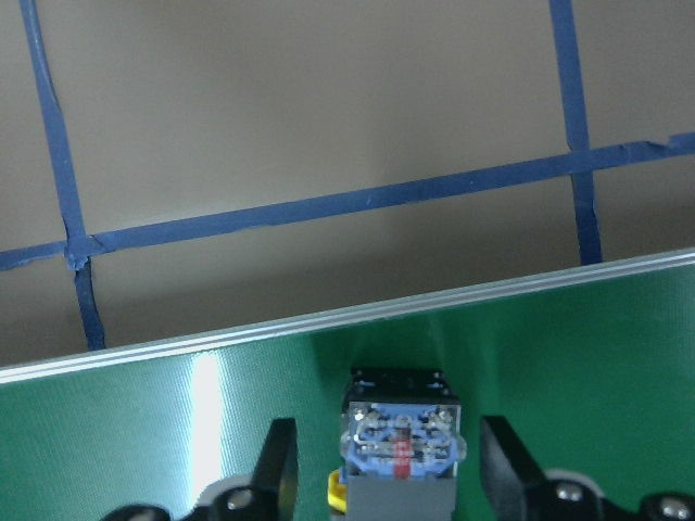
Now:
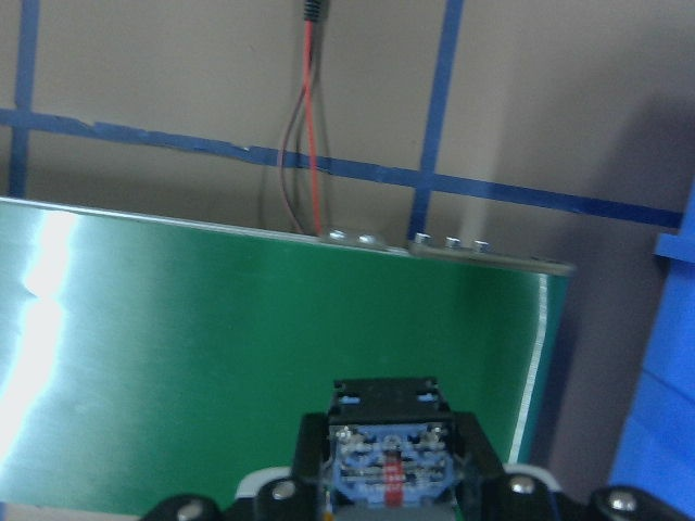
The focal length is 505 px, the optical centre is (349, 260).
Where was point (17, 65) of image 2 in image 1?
[558, 99]
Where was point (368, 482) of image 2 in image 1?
moved
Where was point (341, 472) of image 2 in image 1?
moved
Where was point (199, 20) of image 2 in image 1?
out of view
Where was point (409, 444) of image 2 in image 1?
moved
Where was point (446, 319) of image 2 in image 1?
out of view
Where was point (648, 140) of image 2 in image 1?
out of view
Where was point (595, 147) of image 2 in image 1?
out of view
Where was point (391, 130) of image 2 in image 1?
out of view
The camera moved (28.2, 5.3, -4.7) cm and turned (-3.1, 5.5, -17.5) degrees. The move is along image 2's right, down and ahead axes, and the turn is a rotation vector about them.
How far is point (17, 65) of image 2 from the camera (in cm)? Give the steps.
Same point in image 1: (558, 99)
Lens distortion: small
Corrected for the turn = (558, 99) rotated by (3.1, -5.5, 17.5) degrees = (548, 138)
Shift in x = 548 − 17 = 531 px
Pixels from centre = 548 − 349 = 199 px
Depth = (focal length × move right − pixels from centre × move ahead) / shift = (505 × 28.2 − 199 × (-4.7)) / 531 = (14241 − (-935.3)) / 531 = 15176.3 / 531 = 28.6 cm
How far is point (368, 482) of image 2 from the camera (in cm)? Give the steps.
Same point in image 1: it moved, so can't triangulate
Depth by eye ≈ 13.8 cm
